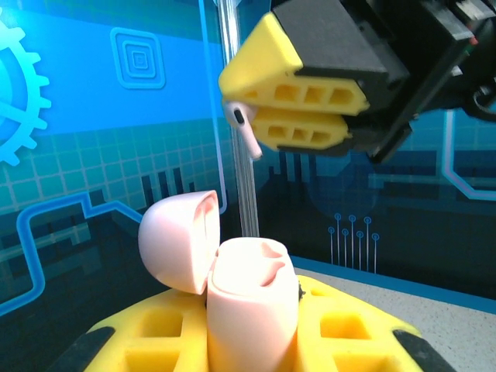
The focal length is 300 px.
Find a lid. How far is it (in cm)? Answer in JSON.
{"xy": [180, 228], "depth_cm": 6.5}
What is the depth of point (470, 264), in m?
0.61
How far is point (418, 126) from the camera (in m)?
0.60
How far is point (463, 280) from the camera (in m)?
0.62
